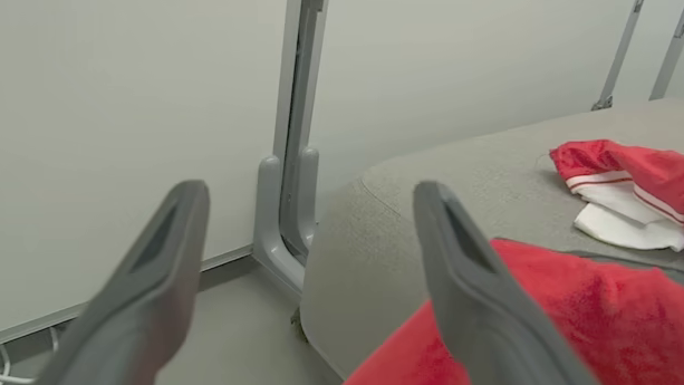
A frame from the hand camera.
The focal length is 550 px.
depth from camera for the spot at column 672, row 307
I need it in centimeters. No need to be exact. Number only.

15

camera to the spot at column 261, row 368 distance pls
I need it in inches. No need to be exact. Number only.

31

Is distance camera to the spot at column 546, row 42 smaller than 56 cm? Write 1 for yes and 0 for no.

0

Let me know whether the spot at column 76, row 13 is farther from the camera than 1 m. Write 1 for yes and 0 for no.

0

